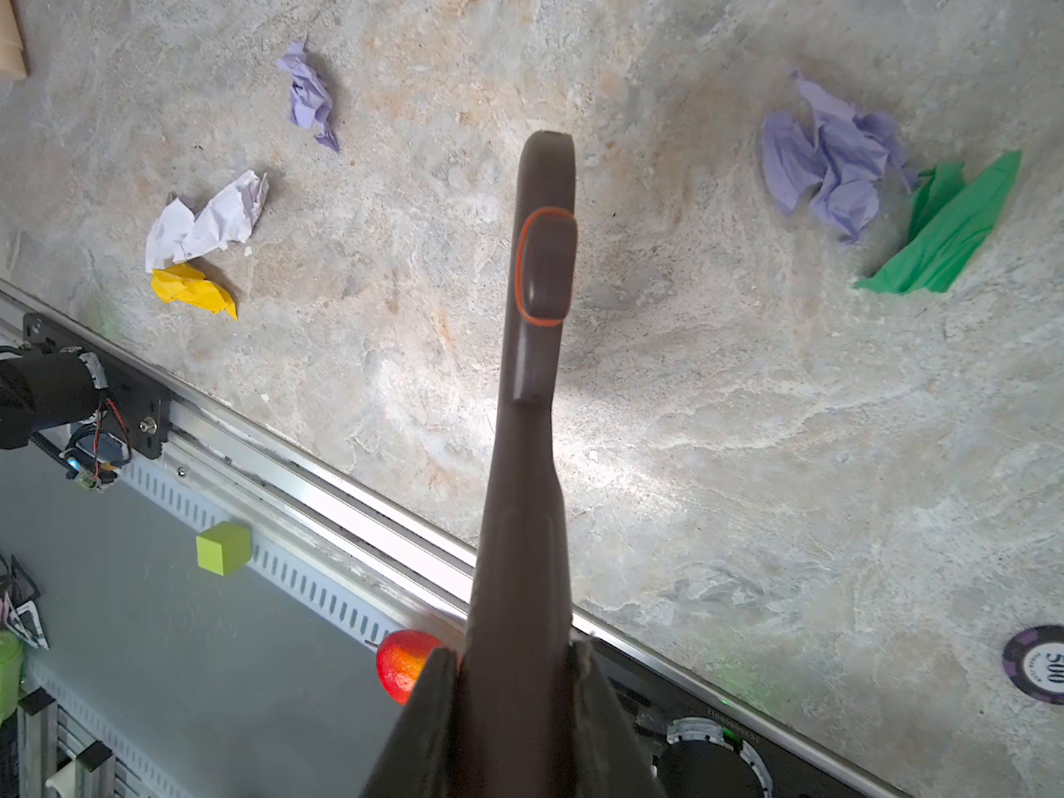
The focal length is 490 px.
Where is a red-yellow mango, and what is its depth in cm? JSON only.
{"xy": [399, 662], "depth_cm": 35.0}
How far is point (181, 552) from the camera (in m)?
0.49
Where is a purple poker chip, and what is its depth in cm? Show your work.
Location: (1057, 665)
Endpoints: (1058, 624), (1058, 705)
Size in the image = 705 - 624 = 81 px
Actual size ~ 4.0 cm
Depth = focal length * actual size / size in the image = 490 * 4.0 / 81 = 24.2 cm
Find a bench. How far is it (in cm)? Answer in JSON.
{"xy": [619, 408], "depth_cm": 30.4}
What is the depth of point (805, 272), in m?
0.25
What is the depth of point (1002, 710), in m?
0.26
